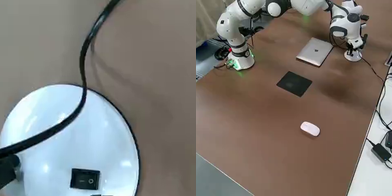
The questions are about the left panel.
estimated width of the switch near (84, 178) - 1.6 cm
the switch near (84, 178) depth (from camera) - 20.3 cm
